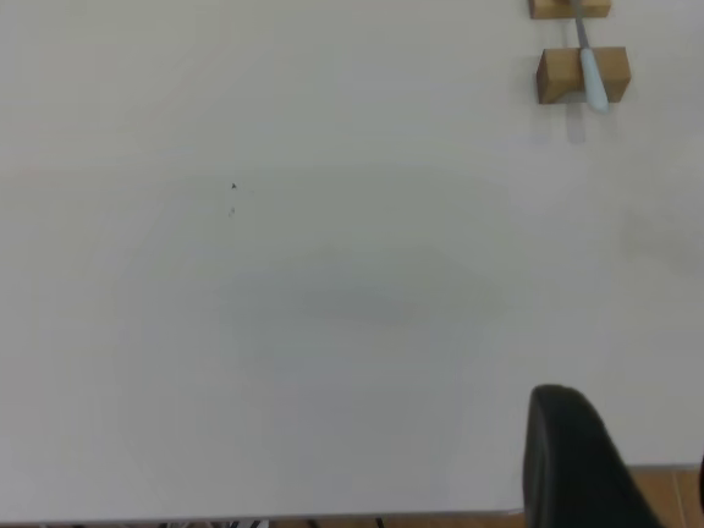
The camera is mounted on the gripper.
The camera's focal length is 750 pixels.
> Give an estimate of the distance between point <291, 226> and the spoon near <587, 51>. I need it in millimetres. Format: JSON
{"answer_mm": 245}
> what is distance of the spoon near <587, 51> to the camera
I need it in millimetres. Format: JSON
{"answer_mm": 538}
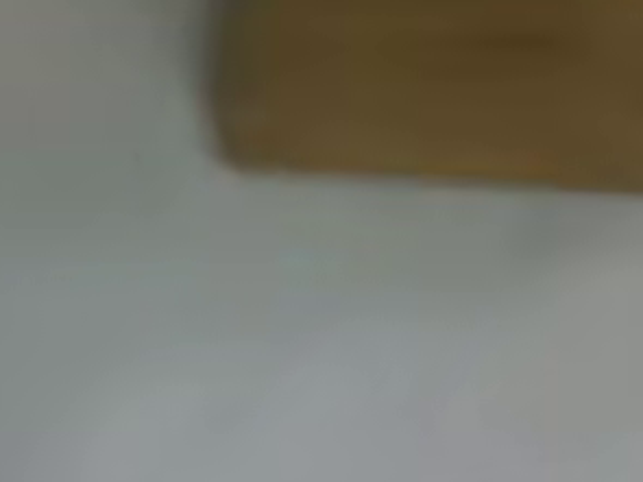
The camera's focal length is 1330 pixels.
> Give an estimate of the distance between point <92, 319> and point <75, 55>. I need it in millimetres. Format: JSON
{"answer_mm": 40}
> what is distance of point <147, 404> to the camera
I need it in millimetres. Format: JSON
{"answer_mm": 203}
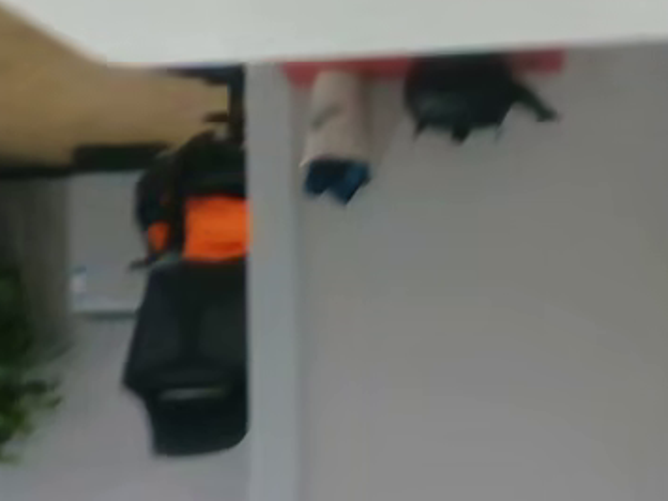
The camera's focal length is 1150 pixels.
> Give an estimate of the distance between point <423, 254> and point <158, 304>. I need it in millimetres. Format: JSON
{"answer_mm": 2089}
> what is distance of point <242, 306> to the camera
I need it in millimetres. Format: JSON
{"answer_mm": 3401}
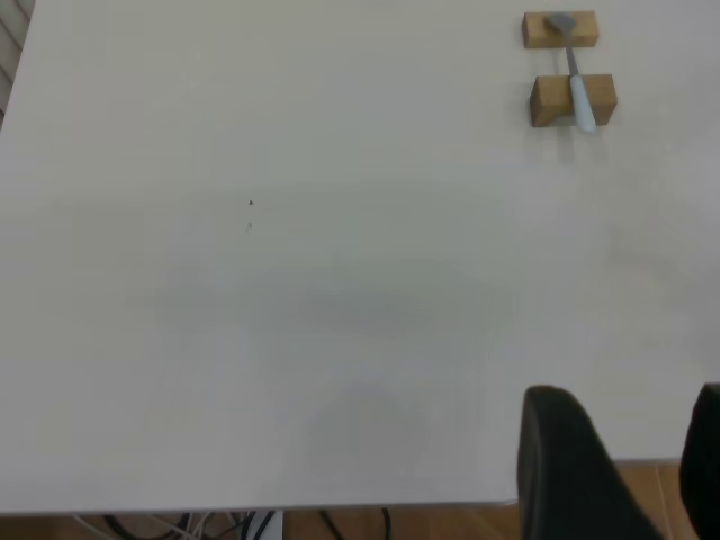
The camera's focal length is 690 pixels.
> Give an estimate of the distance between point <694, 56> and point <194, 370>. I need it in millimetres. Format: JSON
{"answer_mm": 485}
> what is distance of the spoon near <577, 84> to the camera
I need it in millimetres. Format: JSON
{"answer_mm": 536}
